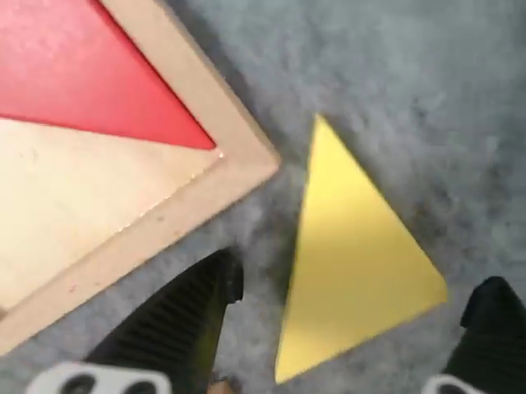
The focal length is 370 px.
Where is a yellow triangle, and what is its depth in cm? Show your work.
Position in the image: (354, 255)
Edge pixels: (296, 248), (437, 271)
Size in the image = √((437 − 296)² + (271 − 248)²) = 143 px
Physical size ≈ 4.2 cm
Distance = focal length × physical size / size in the image = 370 × 4.2 / 143 = 10.9 cm
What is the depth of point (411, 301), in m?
0.114
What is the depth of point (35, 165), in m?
0.101
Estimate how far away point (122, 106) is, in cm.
8.7
